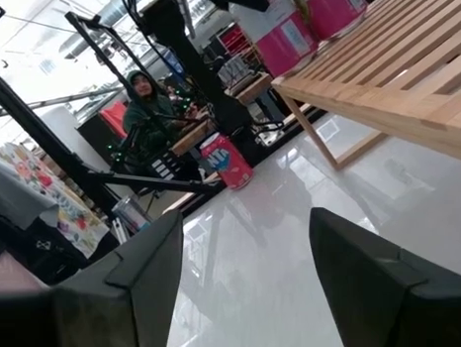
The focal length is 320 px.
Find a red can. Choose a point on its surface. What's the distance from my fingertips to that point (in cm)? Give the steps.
Where the fingertips would meet: pixel (250, 222), depth ~ 10.9 cm
Red can: pixel (222, 155), depth ~ 69.5 cm
Forward = object depth - fingertip depth = 69.5 - 10.9 = 58.6 cm
Right of the fingertips ~ -0.4 cm
Down from the fingertips ~ -4.6 cm
Total distance = sqrt(forward**2 + right**2 + down**2) = sqrt(58.6**2 + (-0.4)**2 + (-4.6)**2) = 58.8 cm
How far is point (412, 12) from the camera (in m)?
0.268
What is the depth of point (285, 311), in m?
0.338
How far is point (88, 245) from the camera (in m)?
3.512
